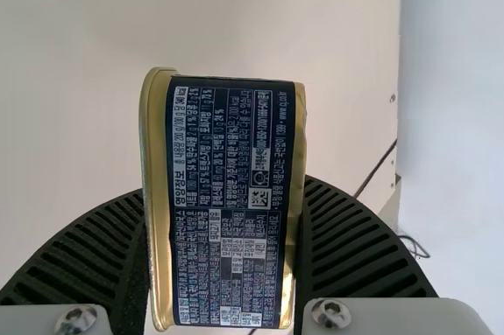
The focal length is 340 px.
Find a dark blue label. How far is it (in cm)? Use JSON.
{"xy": [230, 128], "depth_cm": 9.9}
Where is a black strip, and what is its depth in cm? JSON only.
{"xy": [370, 176], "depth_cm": 71.7}
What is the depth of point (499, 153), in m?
0.612
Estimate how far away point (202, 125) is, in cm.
9.9
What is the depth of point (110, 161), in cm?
24.3
